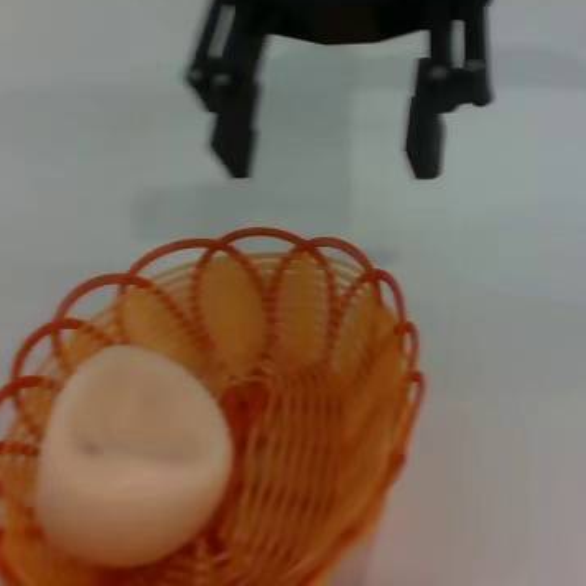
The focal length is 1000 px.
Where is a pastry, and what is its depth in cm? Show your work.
Location: (132, 456)
Edges: (45, 432), (223, 492)
Size in pixels = √((223 − 45)² + (492 − 432)²) = 188 px
Actual size ≈ 5.4 cm
Distance = focal length × actual size / size in pixels = 1000 × 5.4 / 188 = 28.7 cm
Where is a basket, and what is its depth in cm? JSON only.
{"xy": [288, 341], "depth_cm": 37.7}
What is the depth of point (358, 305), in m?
0.369
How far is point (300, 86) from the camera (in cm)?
62.2
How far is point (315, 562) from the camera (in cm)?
26.6
